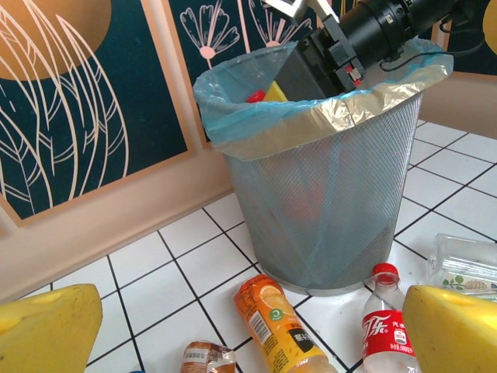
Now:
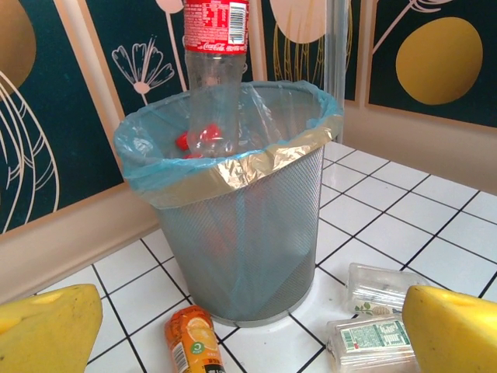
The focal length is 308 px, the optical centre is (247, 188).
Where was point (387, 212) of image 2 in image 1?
[470, 186]
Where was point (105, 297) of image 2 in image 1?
[172, 261]
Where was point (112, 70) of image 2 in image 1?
[180, 34]
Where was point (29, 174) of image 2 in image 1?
[103, 139]
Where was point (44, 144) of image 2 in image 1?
[116, 110]
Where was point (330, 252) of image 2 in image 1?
[405, 225]
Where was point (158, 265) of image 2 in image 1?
[221, 233]
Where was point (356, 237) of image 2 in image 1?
[435, 210]
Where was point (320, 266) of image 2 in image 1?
[396, 238]
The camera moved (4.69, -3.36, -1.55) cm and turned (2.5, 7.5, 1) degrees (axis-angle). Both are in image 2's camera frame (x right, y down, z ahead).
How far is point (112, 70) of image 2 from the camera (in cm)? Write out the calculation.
Match in image 1: (180, 34)
Lens distortion: small
Corrected for the turn = (180, 34) rotated by (-2.5, -7.5, -1) degrees = (136, 47)
Parallax in x = 136 - 112 = 24 px
Pixels from centre = 136 - 247 = -111 px
Depth = (focal length · move right - pixels from centre · move ahead) / parallax = (308 · 4.69 - (-111) · (-1.55)) / 24 = (1444.52 - 172.05) / 24 = 1272.47 / 24 = 53.0 cm
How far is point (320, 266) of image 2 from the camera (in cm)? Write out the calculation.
Match in image 1: (396, 238)
Lens distortion: small
Corrected for the turn = (396, 238) rotated by (-2.5, -7.5, -1) degrees = (351, 247)
Parallax in x = 351 - 320 = 31 px
Pixels from centre = 351 - 247 = 104 px
Depth = (focal length · move right - pixels from centre · move ahead) / parallax = (308 · 4.69 - 104 · (-1.55)) / 31 = (1444.52 - (-161.2)) / 31 = 1605.72 / 31 = 51.8 cm
